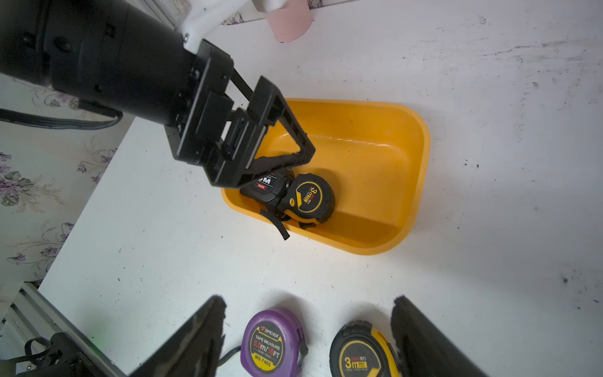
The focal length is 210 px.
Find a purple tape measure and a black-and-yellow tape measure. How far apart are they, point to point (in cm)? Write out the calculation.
Purple tape measure: pixel (273, 347), depth ≈ 22.4 cm
Black-and-yellow tape measure: pixel (363, 355), depth ≈ 19.4 cm
Offset in the image plane ≈ 8.8 cm
Depth offset = 22.4 - 19.4 = 3.0 cm
Distance = sqrt(offset in the image plane^2 + depth offset^2) = sqrt(8.8^2 + 3.0^2) = 9.3 cm
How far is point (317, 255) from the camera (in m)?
0.275
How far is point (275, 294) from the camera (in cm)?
27.5
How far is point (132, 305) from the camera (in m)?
0.348
